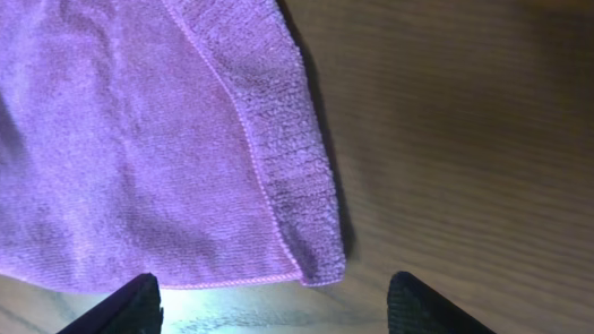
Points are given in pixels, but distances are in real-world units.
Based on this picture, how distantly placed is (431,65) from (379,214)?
0.085 m

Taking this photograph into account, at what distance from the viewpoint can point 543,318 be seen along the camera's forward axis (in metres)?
0.198

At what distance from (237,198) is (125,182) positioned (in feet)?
0.228

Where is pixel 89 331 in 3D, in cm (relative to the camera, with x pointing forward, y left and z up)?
(6.2, 3.7, -2.9)

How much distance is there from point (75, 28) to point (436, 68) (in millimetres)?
214

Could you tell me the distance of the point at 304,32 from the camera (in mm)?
207

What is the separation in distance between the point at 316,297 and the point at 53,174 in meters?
0.176

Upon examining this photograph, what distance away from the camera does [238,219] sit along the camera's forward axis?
209mm

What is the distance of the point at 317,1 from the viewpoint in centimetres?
20.7

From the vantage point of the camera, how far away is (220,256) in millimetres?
210

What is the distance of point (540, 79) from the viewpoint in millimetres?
198

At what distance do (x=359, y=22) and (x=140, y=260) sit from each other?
0.184 metres

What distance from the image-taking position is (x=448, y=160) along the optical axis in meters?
0.202

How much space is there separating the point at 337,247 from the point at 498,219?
0.085m

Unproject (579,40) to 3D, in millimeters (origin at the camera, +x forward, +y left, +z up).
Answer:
(197, -144, 65)

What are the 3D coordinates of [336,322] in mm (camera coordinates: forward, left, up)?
(206, -22, -86)

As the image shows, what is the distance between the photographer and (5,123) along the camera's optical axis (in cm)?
21.9

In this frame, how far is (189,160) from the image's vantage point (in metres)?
0.212
